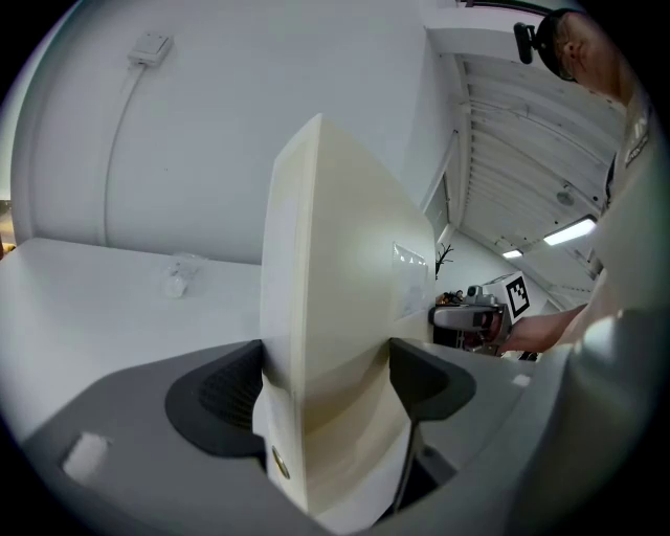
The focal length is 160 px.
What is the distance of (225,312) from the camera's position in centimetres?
25.7

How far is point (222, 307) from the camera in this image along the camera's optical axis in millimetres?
263

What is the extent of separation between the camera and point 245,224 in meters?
0.468

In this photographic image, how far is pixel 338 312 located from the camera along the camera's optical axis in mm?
63

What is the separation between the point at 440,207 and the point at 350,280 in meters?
3.577

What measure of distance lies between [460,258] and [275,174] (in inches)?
224.37

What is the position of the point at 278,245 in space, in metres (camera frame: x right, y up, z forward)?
(-0.023, 0.009, 0.065)

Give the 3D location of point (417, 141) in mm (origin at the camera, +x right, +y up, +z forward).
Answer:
(568, 853, 840)

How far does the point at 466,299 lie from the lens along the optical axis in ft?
0.755

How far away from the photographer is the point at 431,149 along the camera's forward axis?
40.43 inches

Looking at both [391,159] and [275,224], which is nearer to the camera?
[275,224]

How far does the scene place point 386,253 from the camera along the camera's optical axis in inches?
3.58

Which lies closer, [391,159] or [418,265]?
[418,265]

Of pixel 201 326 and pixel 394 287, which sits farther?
pixel 201 326

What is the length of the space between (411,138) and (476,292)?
1063mm

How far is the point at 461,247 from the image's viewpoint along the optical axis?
4242 millimetres

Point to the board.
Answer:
[336, 313]

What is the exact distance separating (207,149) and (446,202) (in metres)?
3.943
